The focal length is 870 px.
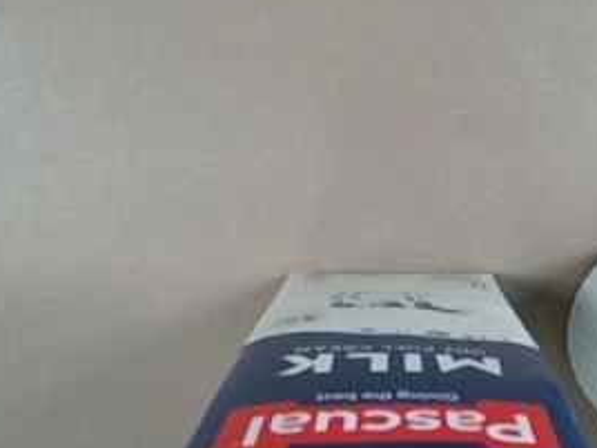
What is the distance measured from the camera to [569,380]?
31.6 centimetres

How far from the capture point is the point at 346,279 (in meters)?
0.302

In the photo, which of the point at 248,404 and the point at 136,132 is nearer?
the point at 248,404

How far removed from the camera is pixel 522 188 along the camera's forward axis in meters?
0.315

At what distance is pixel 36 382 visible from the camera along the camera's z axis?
33.7 centimetres

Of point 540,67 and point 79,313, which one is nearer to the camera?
point 540,67

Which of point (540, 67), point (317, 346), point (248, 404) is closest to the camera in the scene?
point (248, 404)

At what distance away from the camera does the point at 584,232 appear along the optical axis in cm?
31.3

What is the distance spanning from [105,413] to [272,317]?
0.415 feet

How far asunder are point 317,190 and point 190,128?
0.051m

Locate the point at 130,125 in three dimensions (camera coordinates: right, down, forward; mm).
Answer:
(-59, -35, 329)

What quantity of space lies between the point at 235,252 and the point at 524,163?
0.368 feet

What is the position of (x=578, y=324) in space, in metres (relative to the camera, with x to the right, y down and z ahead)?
(0.100, 0.036, 0.296)

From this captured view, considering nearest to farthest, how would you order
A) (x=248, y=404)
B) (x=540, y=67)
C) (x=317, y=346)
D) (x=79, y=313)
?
(x=248, y=404) → (x=317, y=346) → (x=540, y=67) → (x=79, y=313)

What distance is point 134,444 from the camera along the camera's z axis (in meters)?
0.335

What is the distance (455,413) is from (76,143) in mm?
219

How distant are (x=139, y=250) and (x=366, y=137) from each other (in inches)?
3.68

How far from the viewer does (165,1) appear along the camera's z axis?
325 millimetres

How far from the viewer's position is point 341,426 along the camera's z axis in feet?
0.473

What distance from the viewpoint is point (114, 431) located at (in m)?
0.335

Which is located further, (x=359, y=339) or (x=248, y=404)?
(x=359, y=339)

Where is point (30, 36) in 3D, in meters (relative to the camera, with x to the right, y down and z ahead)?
(-0.094, -0.066, 0.331)
